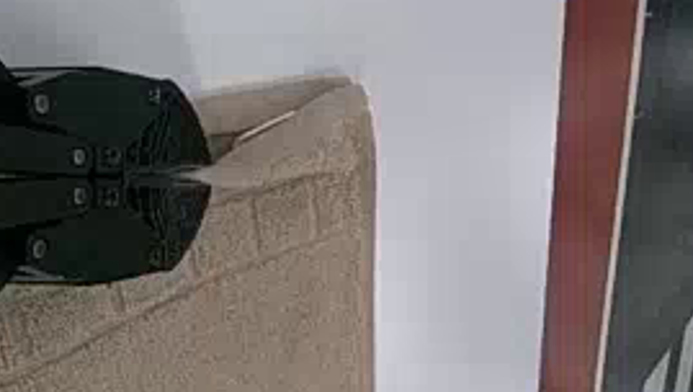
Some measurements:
### What distance is the spot at pixel <485, 73> from the camera at? Use feet.
1 ft

### For this image, determine the depth of the spot at pixel <562, 364>. Use feet.
9 ft

### Work out how far the spot at pixel <441, 107> is from the spot at pixel <583, 382>. Use feet.
11 ft

### Could you estimate how far the spot at pixel <647, 346> is from the camera? Use feet.
13 ft

### What's the camera depth reading for the spot at pixel <441, 107>? Use feet.
1 ft

